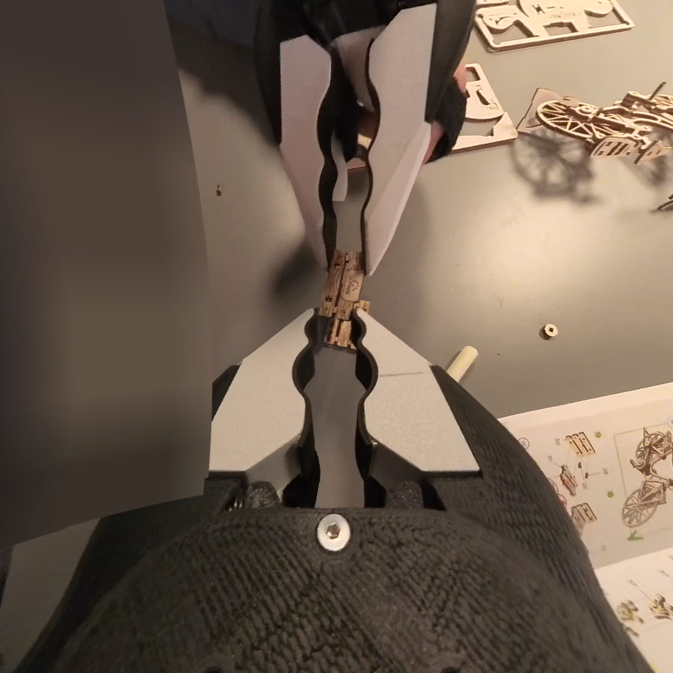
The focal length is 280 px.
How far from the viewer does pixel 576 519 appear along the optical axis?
156 mm

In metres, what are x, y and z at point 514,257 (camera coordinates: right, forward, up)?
(0.135, 0.214, 0.060)

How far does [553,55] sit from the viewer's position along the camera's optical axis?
274 mm

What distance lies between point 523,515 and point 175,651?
6.2 centimetres

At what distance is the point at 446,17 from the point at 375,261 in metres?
0.092

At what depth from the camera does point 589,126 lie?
0.220 m

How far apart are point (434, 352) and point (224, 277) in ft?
0.502

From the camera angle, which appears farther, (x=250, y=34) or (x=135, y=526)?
(x=250, y=34)

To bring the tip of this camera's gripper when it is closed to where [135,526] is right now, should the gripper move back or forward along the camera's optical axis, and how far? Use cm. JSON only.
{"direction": "back", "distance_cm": 9.9}

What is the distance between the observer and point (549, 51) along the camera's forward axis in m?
0.275

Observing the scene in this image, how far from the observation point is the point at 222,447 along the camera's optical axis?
69 millimetres

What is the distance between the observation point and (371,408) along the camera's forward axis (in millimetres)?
80

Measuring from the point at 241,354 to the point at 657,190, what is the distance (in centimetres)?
36.3

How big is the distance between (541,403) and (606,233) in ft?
0.504

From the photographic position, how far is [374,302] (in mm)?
198

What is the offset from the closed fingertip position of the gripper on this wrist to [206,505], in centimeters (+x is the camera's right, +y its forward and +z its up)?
(-2.6, -9.6, -4.8)

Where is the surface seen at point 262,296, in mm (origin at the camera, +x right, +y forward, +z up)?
(-51, 194, 28)

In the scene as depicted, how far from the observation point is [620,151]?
8.17 inches

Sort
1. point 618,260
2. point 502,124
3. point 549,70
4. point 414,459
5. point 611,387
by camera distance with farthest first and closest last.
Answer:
point 549,70, point 502,124, point 618,260, point 611,387, point 414,459

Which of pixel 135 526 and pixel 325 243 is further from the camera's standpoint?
pixel 325 243

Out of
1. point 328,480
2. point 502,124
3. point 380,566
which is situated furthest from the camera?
point 502,124

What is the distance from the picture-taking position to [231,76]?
243 millimetres

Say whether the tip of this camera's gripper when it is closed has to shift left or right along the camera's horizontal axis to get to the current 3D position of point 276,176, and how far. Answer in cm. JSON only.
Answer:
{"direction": "left", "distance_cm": 4.7}

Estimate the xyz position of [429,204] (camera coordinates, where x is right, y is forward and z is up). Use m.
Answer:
(0.073, 0.222, 0.104)

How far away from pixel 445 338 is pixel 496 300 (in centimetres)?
5.0

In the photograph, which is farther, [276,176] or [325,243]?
[276,176]

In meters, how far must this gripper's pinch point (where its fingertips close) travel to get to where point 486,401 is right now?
0.117
